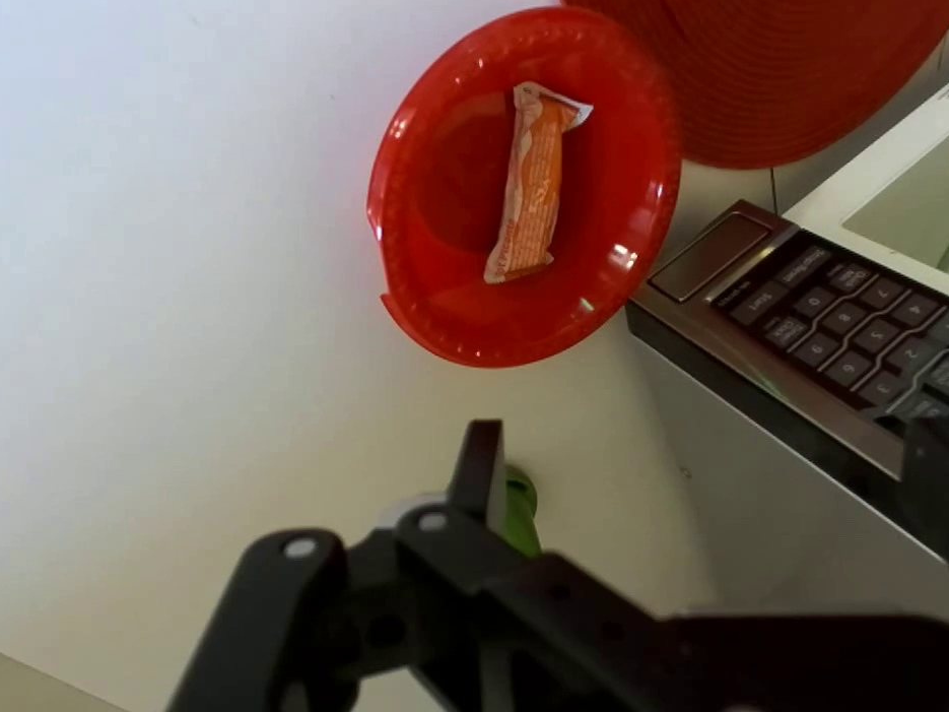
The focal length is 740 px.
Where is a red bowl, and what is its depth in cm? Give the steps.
Pixel: (483, 324)
Endpoints: (497, 20), (552, 354)
Apparent size = sqrt((552 - 497)^2 + (354 - 20)^2) = 338 px
Actual size ≈ 14.4 cm
Distance from the camera = focal length * actual size / apparent size = 740 * 14.4 / 338 = 31.5 cm
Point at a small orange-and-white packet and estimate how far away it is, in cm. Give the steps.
Pixel: (550, 114)
Endpoints: (524, 274), (554, 92)
Apparent size = sqrt((554 - 524)^2 + (274 - 92)^2) = 184 px
Actual size ≈ 8.0 cm
Distance from the camera = focal length * actual size / apparent size = 740 * 8.0 / 184 = 32.2 cm
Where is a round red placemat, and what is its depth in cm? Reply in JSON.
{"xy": [790, 55], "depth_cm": 40.1}
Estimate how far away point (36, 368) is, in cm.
26.4
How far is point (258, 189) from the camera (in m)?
0.278
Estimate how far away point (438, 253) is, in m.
0.315
